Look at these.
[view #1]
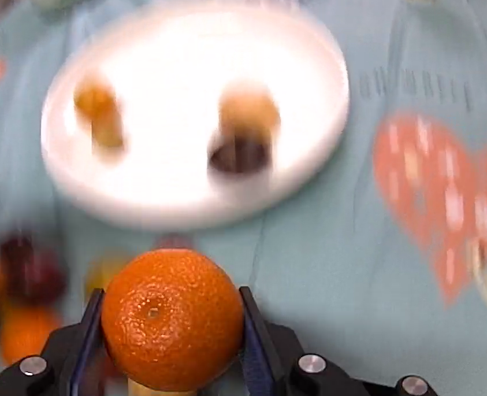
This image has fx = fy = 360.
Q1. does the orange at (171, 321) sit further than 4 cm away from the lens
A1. Yes.

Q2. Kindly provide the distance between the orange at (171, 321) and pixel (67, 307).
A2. 15.9 cm.

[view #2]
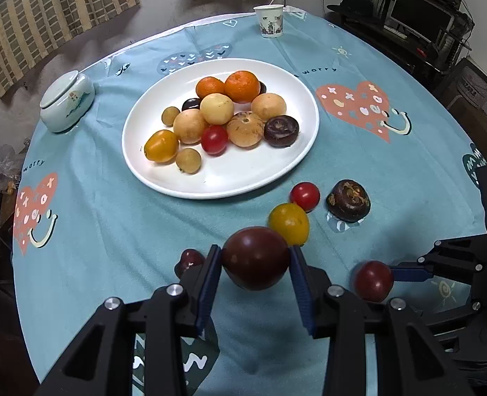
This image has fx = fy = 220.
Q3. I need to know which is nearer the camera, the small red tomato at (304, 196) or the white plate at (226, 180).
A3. The small red tomato.

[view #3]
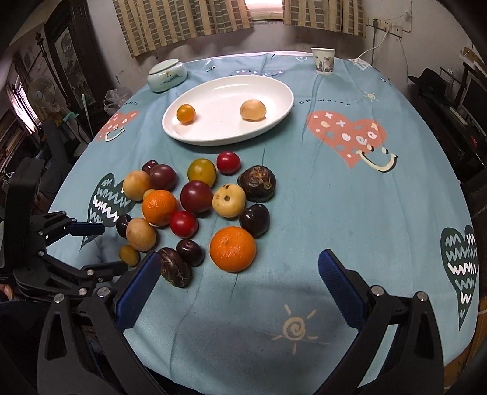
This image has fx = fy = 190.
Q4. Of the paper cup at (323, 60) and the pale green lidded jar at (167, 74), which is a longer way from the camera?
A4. The pale green lidded jar.

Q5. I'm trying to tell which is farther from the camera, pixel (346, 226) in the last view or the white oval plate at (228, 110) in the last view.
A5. The white oval plate at (228, 110) in the last view.

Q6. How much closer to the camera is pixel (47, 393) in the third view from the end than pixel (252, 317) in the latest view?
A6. 9.4 cm.

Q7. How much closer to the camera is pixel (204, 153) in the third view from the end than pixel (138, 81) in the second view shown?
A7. 8.6 cm.

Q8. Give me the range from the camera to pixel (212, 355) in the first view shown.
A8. 9.1 cm.

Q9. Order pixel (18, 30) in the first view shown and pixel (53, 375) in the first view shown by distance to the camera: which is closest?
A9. Pixel (53, 375) in the first view shown.

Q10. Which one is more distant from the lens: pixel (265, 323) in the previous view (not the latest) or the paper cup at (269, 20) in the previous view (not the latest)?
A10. The paper cup at (269, 20) in the previous view (not the latest).

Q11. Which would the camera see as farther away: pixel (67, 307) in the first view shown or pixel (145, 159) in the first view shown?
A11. Pixel (145, 159) in the first view shown.

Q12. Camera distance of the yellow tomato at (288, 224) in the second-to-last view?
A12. 17.9 cm.

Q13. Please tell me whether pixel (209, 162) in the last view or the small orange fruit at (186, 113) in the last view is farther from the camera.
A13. The small orange fruit at (186, 113) in the last view.

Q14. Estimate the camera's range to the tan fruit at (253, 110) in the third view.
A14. 29.1 cm.

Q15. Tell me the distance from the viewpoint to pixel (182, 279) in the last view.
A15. 16.5 cm.

